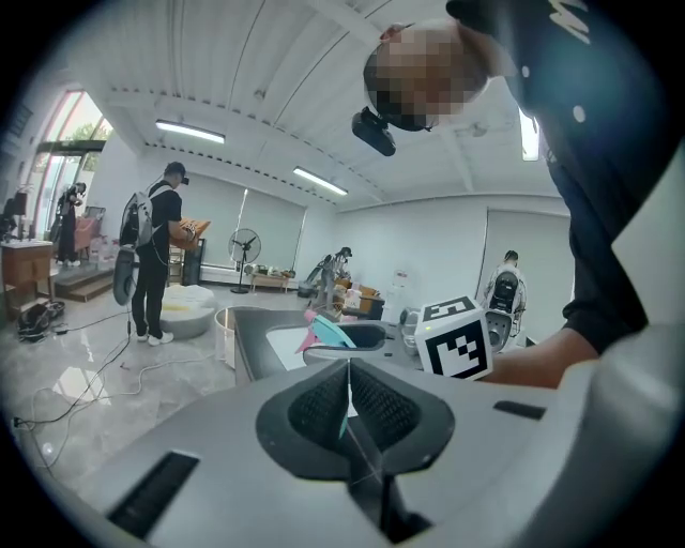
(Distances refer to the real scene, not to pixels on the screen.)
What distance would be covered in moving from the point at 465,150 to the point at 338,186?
7.181 ft

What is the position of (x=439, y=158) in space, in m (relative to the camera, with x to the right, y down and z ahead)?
(1.394, -1.702, 1.843)

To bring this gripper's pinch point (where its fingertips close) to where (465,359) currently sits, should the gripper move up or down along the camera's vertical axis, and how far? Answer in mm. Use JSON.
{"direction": "down", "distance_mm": 24}

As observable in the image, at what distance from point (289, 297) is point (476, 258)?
4.03 meters

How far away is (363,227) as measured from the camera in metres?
4.07

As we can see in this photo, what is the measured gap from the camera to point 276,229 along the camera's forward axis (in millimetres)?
4066

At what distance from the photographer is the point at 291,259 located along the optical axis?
451.6cm

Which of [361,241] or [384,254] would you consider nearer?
[384,254]

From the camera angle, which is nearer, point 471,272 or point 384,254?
point 471,272

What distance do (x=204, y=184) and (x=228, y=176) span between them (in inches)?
23.45

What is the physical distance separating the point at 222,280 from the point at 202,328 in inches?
97.64

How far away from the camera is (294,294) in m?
4.22

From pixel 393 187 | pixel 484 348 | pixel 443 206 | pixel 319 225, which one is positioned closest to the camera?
pixel 484 348

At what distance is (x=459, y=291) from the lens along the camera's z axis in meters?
2.40

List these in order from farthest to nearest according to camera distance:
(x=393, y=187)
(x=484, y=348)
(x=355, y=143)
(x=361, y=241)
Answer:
1. (x=361, y=241)
2. (x=393, y=187)
3. (x=355, y=143)
4. (x=484, y=348)

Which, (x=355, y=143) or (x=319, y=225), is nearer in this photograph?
(x=355, y=143)

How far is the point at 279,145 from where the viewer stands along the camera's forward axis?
196.3 cm

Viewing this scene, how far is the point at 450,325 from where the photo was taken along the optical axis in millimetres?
124

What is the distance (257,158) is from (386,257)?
3.56 m

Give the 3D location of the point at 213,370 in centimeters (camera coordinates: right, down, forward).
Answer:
(-113.5, 83.6, 104.7)

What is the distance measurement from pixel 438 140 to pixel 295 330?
2571 mm

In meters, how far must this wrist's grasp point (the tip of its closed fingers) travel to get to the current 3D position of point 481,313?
0.12

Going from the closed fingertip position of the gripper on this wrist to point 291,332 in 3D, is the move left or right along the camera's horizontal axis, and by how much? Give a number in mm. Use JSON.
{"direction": "left", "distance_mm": 225}

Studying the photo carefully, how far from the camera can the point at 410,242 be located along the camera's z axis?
312.7cm

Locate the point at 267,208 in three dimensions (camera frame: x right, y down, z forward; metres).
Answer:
(-2.000, -1.748, 3.779)

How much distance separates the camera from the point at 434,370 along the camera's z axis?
12.2cm

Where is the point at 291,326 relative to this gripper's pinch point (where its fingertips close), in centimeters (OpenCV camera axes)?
(-23.7, 17.5, 55.9)
